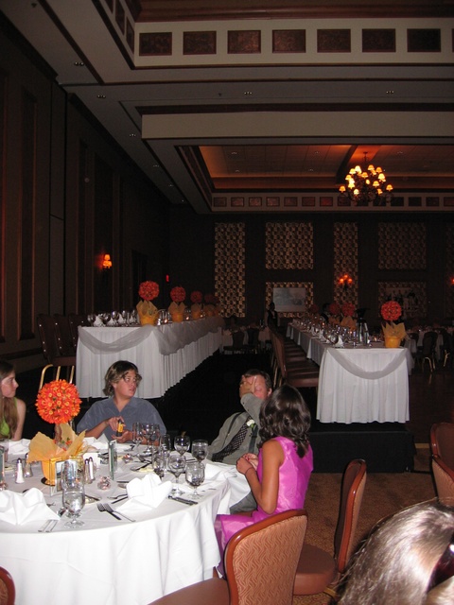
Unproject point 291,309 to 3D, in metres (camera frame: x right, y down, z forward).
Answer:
(2.02, 0.22, 18.08)

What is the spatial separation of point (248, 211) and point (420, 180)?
5.27m

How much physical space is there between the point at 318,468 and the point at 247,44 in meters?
5.66

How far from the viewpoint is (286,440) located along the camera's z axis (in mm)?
2670

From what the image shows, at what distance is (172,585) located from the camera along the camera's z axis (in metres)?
2.25

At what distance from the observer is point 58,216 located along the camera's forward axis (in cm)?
896

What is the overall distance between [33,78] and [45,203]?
1697mm

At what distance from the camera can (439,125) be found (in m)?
9.54

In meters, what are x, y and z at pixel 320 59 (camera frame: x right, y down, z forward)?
(1.26, -3.30, 7.84)

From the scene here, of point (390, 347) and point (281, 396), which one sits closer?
point (281, 396)

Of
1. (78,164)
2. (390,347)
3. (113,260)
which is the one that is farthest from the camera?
(113,260)

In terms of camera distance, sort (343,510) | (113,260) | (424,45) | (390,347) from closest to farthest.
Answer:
(343,510), (390,347), (424,45), (113,260)

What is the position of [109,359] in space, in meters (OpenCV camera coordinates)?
(-1.26, 0.61, 6.18)

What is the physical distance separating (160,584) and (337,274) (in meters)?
16.5

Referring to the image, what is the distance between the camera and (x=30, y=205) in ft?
25.8

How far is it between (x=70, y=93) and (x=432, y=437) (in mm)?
8096

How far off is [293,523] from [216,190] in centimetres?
1629

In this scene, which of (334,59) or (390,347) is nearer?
(390,347)

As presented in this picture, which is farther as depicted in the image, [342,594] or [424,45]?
[424,45]

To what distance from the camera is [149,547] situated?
212cm

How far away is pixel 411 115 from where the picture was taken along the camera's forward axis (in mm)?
9492

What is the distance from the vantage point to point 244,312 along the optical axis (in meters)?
18.2

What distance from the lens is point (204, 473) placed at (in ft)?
8.64
